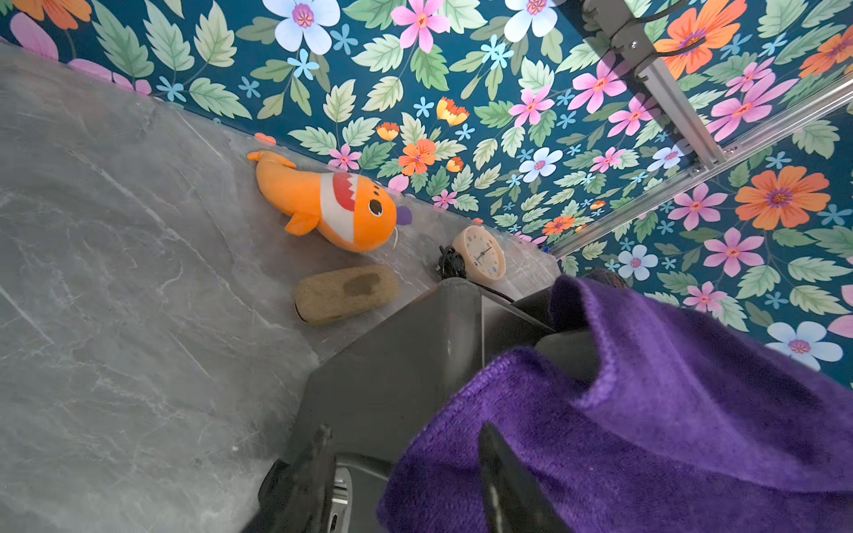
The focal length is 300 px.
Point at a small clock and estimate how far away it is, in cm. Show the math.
Position in the image: (475, 243)
Endpoints: (468, 227), (492, 281)
Span in the image = sqrt((492 - 468)^2 + (281 - 227)^2) = 59 px
Physical span: about 12.1 cm
Depth = focal length * physical span / span in the image = 300 * 12.1 / 59 = 61.5 cm
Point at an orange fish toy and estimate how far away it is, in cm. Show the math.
Position in the image: (336, 202)
Endpoints: (258, 185), (396, 225)
Span in the image = sqrt((396 - 258)^2 + (225 - 185)^2) = 144 px
Physical span: about 19.5 cm
Depth = focal length * physical span / span in the image = 300 * 19.5 / 144 = 40.6 cm
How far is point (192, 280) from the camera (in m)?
0.34
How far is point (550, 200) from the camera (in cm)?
75.0
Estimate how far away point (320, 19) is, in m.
0.37
